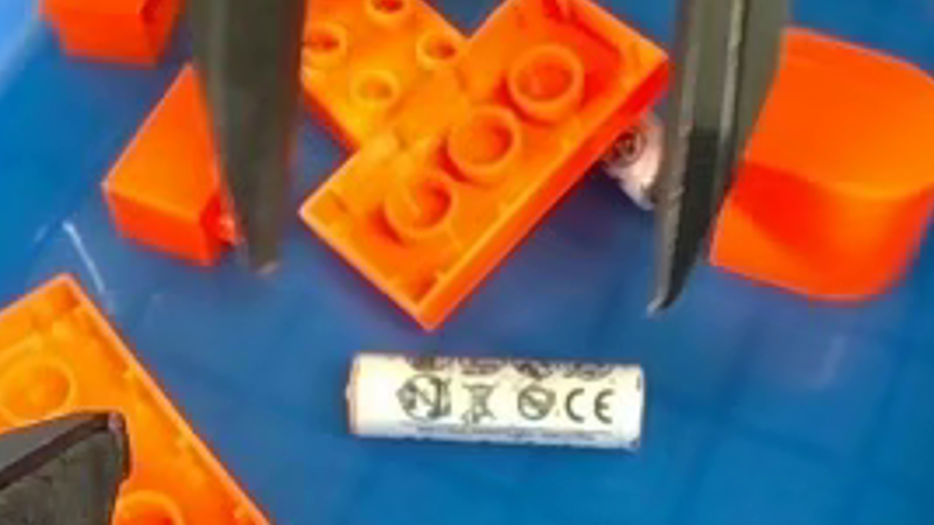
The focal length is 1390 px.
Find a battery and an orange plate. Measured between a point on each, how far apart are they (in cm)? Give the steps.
Battery: at (453, 400), depth ≈ 22.0 cm
Orange plate: at (484, 148), depth ≈ 23.5 cm
Difference in the image plane ≈ 4.3 cm
Depth difference = 23.5 - 22.0 = 1.5 cm
Straight-line distance = √(difference in the image plane² + depth difference²) = √(4.3² + 1.5²) = 4.6 cm
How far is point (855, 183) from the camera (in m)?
0.214
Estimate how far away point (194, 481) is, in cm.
21.1
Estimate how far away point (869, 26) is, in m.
0.267
